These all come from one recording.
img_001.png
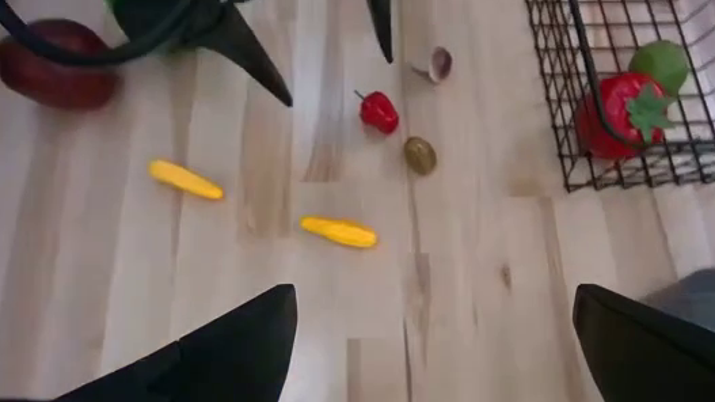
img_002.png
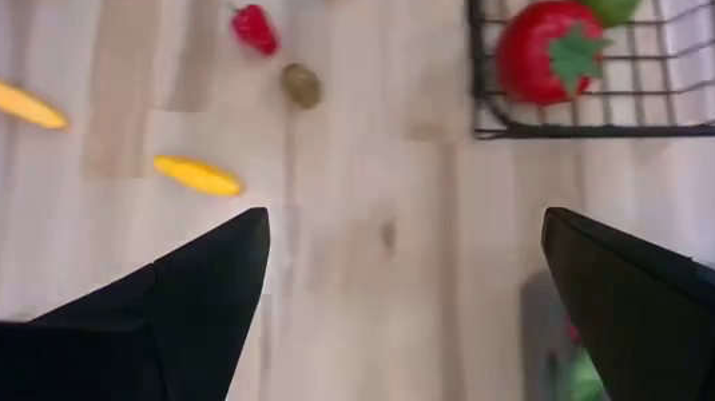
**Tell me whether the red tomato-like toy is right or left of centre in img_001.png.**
right

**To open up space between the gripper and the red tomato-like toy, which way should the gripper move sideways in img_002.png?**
left

